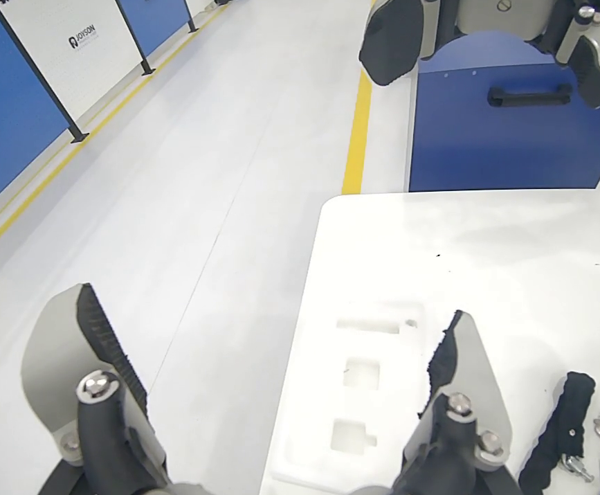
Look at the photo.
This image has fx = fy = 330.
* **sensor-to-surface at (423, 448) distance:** 2.9 inches
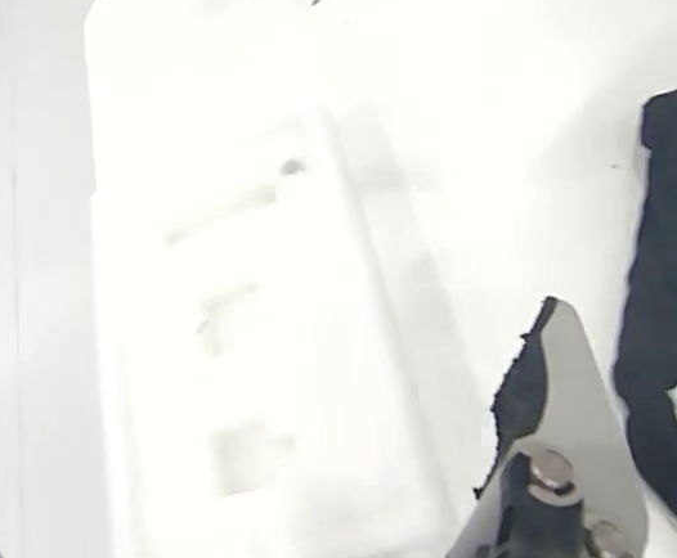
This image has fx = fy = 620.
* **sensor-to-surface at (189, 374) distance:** 15.7 inches
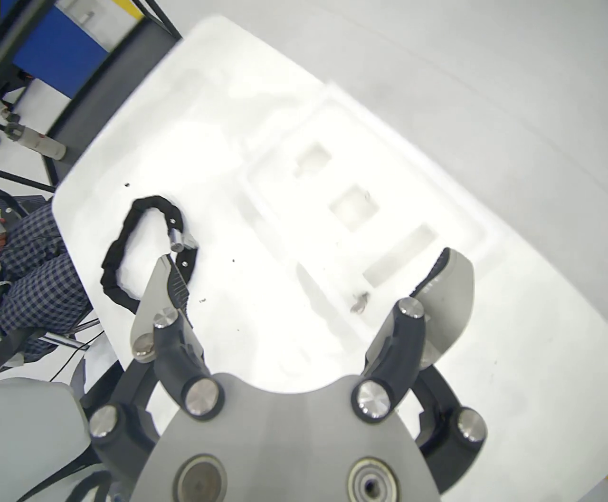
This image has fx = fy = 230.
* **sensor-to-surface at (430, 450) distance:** 2.5 inches
